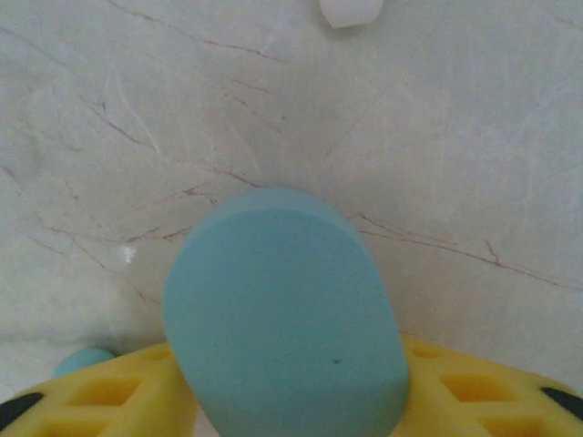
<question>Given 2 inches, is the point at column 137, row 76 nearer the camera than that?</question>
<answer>No</answer>
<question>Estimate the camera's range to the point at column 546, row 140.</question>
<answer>3.2 inches</answer>
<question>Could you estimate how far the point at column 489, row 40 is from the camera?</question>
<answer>2.9 inches</answer>
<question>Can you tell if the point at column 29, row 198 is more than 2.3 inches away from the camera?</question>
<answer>Yes</answer>
